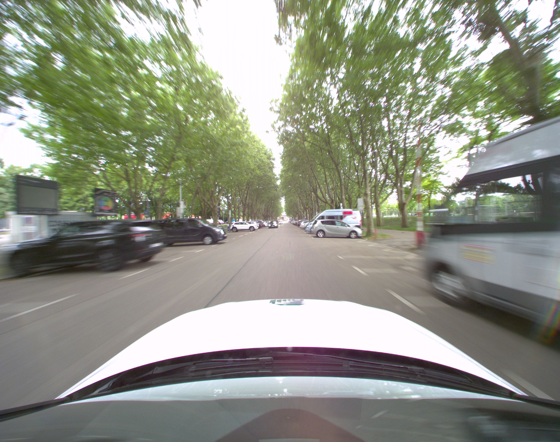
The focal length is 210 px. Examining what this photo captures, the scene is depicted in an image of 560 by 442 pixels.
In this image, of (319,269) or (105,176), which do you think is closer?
(319,269)

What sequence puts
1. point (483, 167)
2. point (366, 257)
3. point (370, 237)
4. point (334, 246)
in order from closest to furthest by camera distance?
point (483, 167) < point (366, 257) < point (334, 246) < point (370, 237)

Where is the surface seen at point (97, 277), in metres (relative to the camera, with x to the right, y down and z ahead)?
(-5.62, 1.72, 6.33)

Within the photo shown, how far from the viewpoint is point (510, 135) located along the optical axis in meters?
2.84

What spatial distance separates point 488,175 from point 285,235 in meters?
17.0

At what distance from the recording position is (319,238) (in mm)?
17260

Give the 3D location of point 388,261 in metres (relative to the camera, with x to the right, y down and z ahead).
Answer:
(4.01, 1.56, 7.99)

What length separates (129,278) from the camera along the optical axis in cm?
603

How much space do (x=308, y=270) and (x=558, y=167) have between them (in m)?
5.15

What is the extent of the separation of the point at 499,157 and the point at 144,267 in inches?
381

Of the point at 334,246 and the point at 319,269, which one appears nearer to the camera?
the point at 319,269

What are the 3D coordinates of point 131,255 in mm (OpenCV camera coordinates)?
(-5192, 1208, 7160)

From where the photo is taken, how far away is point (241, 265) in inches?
289

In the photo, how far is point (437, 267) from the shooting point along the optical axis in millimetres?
4065

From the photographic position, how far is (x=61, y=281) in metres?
6.12

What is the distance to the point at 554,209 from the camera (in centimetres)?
244

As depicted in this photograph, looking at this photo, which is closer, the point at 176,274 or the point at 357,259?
the point at 176,274

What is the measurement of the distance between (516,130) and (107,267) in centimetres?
1040

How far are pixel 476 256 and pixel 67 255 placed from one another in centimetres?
1081

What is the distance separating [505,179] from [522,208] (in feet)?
1.64

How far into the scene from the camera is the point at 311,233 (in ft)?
74.3

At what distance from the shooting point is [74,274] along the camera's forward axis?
23.0 ft

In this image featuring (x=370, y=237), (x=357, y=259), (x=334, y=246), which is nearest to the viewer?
(x=357, y=259)
